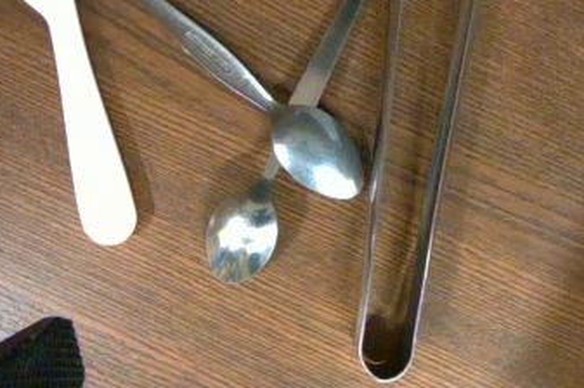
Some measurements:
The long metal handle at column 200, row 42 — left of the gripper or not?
Yep
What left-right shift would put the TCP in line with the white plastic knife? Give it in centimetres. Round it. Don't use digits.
Ten centimetres left
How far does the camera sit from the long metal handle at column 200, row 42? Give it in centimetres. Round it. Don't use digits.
Twenty-three centimetres
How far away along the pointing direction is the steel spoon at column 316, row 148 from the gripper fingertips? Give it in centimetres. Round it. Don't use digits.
Thirteen centimetres
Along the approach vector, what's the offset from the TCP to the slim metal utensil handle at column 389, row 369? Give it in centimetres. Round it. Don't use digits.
Ten centimetres
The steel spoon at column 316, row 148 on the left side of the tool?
Yep
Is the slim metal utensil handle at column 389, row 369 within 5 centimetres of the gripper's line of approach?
Nope
